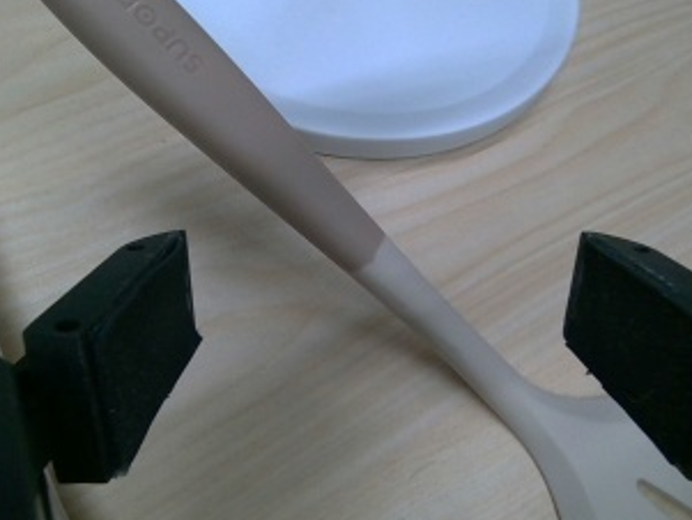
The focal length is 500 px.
Pixel 610,419 appears at a camera distance of 0.161 m.
From where the picture was taken, pixel 686,219 is about 0.203 m away.
Between pixel 447,325 and pixel 120,463, the greater distance from the camera belongs to pixel 447,325.
Measured from the camera, pixel 313,102 sits behind pixel 132,442 by 0.103 m.
The Euclidean distance from pixel 132,442 to pixel 120,463 measures 0.004 m.
